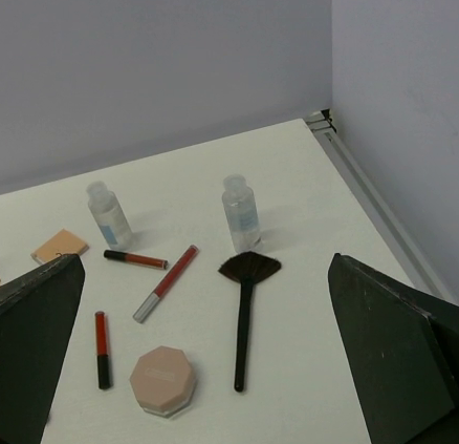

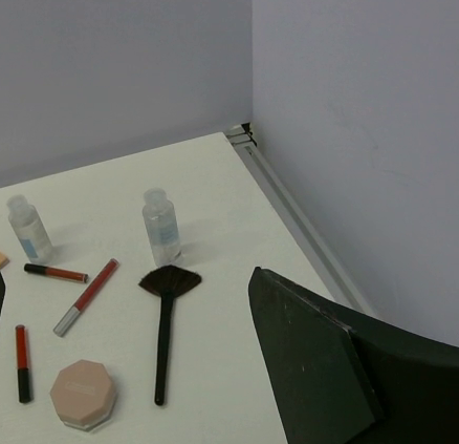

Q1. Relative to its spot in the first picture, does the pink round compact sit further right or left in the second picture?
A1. left

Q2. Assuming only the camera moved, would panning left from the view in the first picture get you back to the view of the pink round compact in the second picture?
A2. no

